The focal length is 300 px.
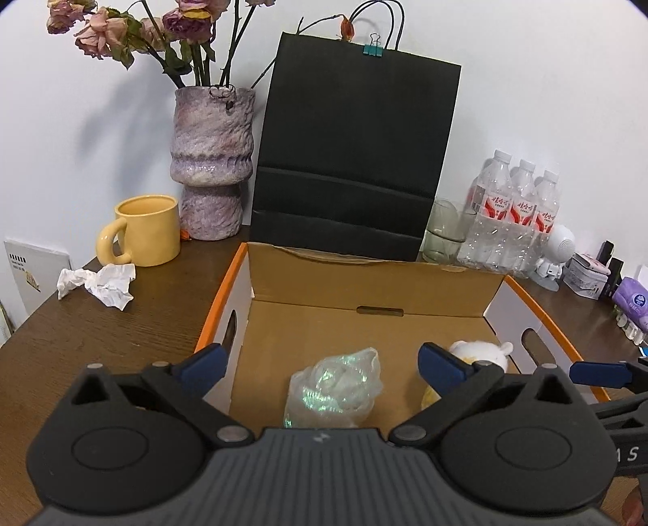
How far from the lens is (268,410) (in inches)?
8.60

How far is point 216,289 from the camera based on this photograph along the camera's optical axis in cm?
35.2

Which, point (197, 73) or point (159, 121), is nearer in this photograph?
point (197, 73)

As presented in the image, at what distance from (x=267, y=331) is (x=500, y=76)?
0.571 m

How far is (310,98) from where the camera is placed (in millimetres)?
356

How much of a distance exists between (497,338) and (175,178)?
506 mm

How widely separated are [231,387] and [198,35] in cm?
38.3

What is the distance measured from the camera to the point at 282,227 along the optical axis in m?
0.434

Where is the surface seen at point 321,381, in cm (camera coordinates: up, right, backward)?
(-7.2, 0.0, -19.0)

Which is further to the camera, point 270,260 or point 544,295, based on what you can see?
point 544,295

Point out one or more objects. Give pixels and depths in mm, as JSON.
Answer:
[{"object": "crinkly bag", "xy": [334, 390], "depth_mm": 186}]

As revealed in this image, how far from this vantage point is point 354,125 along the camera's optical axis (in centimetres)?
37.0

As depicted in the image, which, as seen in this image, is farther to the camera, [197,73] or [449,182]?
[449,182]

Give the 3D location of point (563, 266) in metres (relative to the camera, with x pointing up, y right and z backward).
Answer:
(0.011, 0.591, -0.565)

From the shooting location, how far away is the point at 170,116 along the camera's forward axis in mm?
464

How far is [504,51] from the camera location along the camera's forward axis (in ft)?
1.198

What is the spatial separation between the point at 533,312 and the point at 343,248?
280 mm

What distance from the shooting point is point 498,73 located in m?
0.390
